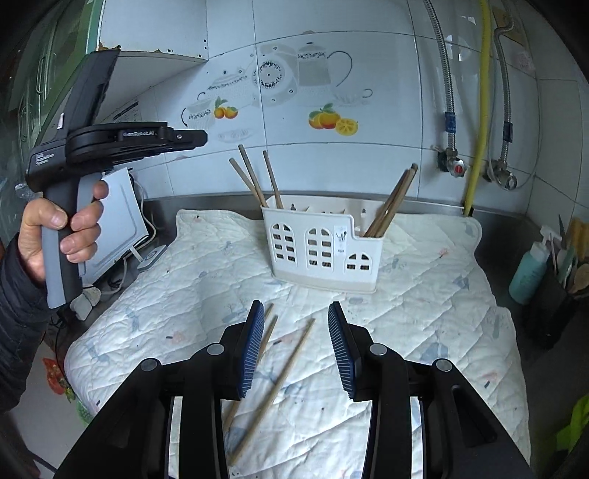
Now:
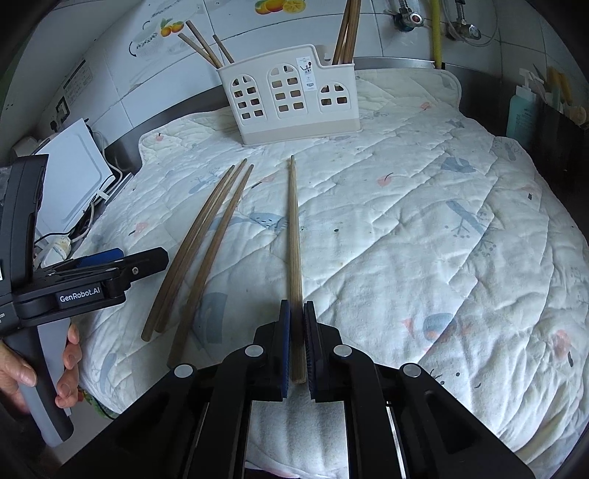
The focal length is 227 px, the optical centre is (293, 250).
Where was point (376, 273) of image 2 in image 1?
[336, 442]
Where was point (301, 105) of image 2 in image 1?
[328, 264]
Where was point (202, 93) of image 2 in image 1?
[244, 196]
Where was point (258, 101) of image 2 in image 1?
[292, 250]
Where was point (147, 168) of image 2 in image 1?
[182, 247]
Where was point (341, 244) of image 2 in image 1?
[322, 419]
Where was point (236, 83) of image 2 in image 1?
[276, 227]
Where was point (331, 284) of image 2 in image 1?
[309, 441]
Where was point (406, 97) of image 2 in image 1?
[427, 243]
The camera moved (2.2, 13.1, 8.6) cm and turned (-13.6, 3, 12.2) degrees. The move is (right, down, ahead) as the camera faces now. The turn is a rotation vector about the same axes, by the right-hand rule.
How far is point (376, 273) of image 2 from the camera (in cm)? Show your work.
In image 1: (336, 442)
Lens distortion: too large to triangulate
Depth by eye ≈ 13.4 cm
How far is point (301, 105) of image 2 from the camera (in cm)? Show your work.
In image 1: (328, 264)
Lens distortion: too large to triangulate
Depth by eye ≈ 27.1 cm
